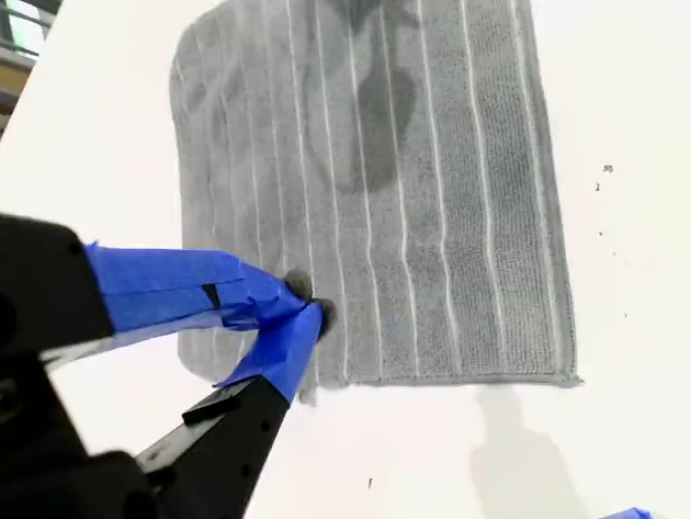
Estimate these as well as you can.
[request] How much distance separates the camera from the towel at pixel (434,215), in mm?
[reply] Roughly 257 mm
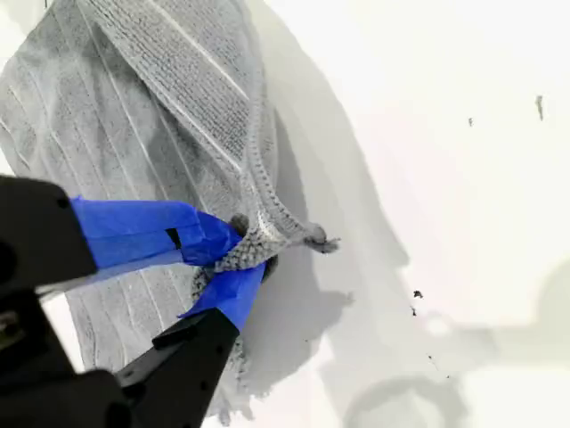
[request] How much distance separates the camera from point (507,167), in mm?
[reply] Roughly 146 mm
